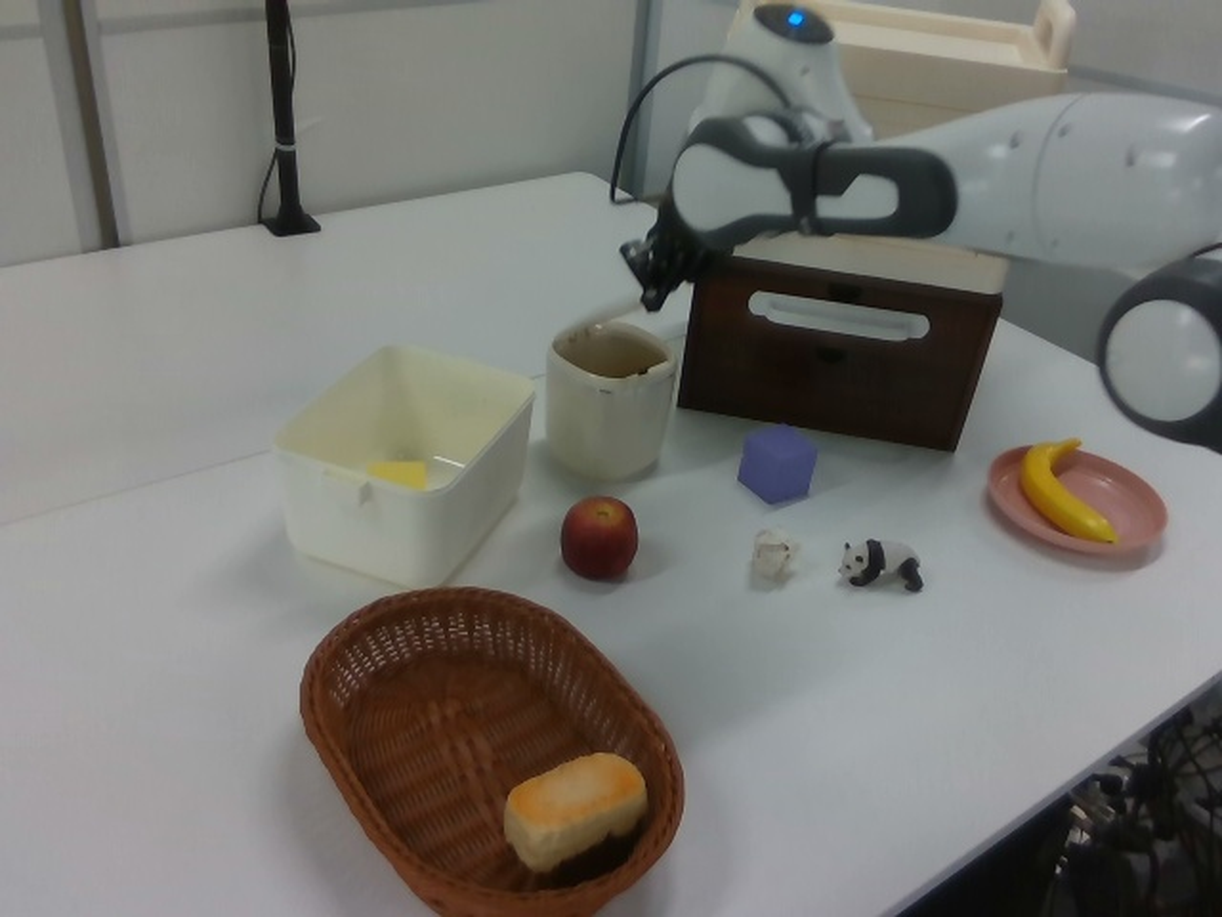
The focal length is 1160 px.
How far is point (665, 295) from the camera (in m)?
1.202
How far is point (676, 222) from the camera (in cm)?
109.2
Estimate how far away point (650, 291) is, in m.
1.196
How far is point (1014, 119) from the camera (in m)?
0.757
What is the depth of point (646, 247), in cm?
112.4
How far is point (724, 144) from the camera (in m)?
0.884
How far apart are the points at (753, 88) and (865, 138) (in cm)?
10.1
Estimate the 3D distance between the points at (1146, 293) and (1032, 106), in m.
0.184
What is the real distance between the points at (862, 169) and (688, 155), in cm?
15.9
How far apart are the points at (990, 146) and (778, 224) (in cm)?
16.7
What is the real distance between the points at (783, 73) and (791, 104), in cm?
2.6
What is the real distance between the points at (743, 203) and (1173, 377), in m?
0.357
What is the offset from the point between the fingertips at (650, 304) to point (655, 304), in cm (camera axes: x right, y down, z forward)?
0.5, 0.2, -1.6
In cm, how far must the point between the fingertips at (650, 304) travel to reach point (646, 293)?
2.5
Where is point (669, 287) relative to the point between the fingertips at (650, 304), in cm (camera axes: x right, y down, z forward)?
1.9, -1.4, -3.0
